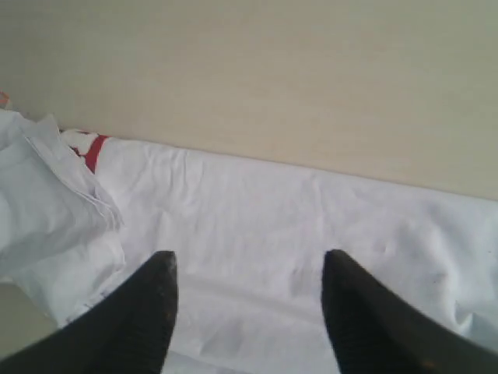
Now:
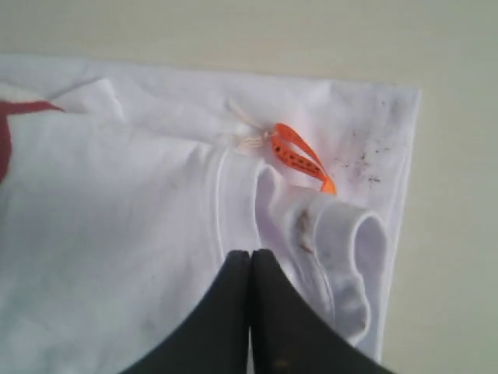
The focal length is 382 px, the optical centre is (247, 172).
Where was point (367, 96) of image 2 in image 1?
out of view
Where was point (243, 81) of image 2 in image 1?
[458, 200]
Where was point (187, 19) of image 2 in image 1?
[412, 150]
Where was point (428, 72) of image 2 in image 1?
out of view
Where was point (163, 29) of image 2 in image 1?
[392, 154]
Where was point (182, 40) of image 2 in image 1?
[407, 163]
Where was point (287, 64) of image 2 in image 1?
[496, 192]
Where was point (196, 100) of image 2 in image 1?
[416, 208]
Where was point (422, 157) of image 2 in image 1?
out of view
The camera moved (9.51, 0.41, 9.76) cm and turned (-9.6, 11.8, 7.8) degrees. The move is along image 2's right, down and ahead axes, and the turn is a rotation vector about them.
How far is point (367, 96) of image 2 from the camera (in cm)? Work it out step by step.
Match in image 1: out of view, so can't triangulate
Estimated depth: about 20.3 cm
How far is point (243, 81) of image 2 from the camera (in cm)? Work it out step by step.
Match in image 1: (458, 200)
Lens distortion: small
Without the rotation = (458, 200) rotated by (9.6, -11.8, -7.8) degrees = (363, 115)
Shift in x = 363 - 243 = 120 px
Pixels from centre = 363 - 247 = 116 px
Depth = (focal length * move right - pixels from centre * move ahead) / shift = (382 * 9.51 - 116 * 9.76) / 120 = (3632.82 - 1132.16) / 120 = 2500.66 / 120 = 20.8 cm
